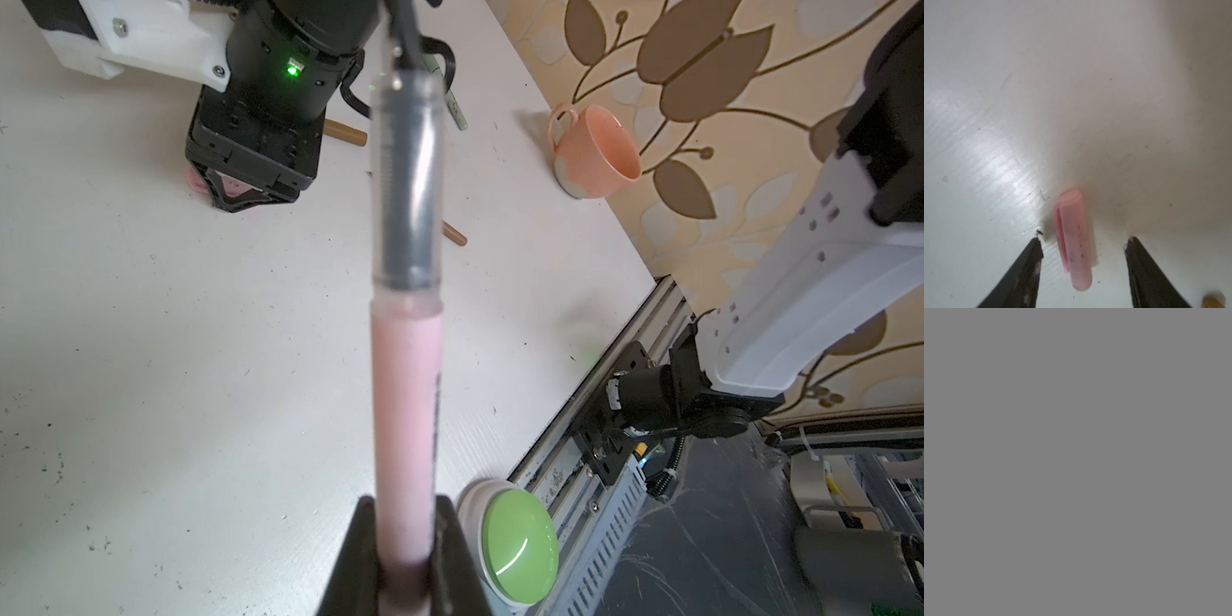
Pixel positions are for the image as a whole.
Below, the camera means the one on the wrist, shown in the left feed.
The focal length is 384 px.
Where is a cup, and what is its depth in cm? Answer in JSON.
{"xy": [594, 154], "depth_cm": 49.6}
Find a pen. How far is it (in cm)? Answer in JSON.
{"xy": [404, 384], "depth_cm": 5.9}
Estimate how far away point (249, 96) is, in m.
0.20
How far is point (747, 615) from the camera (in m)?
0.45
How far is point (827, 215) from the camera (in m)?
0.22
